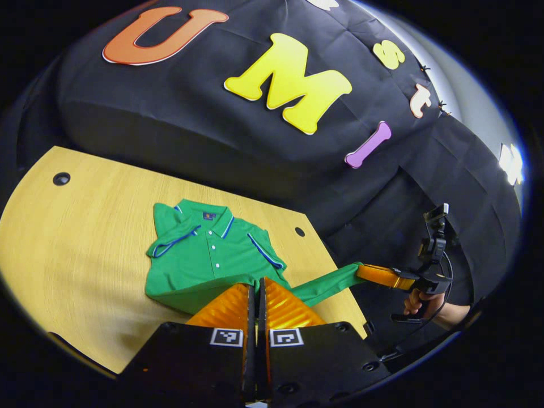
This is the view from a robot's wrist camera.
1. Please tell me the depth of the spot at pixel <239, 202> as seen from the camera.
61.9 cm
2. Estimate depth: the spot at pixel <340, 219>.
104.3 cm
3. distance from camera to the spot at pixel <139, 277>?
22.2 cm
4. How far does the camera sit from the spot at pixel <326, 310>?
42.6 cm
5. how far the spot at pixel <220, 298> from the spot at pixel <340, 219>
104.5 cm
6. In terms of distance from the camera, does the spot at pixel <366, 178> exceed the spot at pixel <176, 84>? True or false?
True
